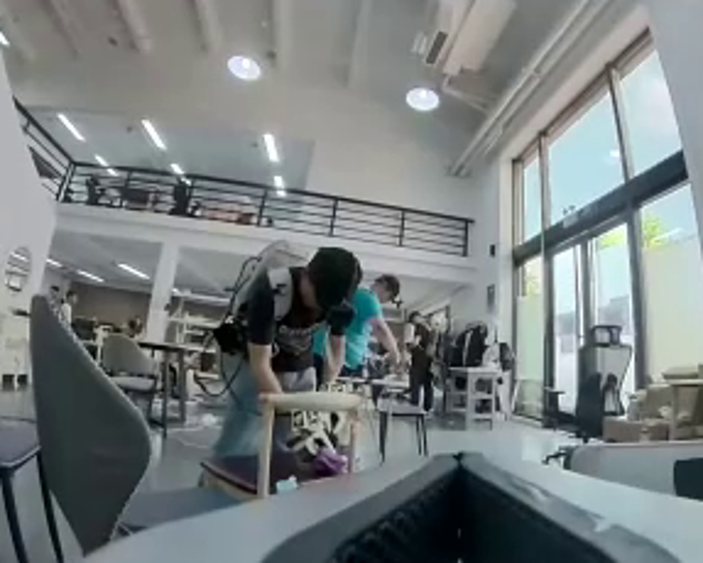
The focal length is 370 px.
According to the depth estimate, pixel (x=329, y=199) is 20.9 feet from the camera.
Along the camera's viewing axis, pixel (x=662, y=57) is 7.3 feet out.
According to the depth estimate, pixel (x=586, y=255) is 12.0 feet from the camera.
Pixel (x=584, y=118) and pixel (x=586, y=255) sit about 6.1 feet from each other.
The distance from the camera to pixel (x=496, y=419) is 14.5 feet.
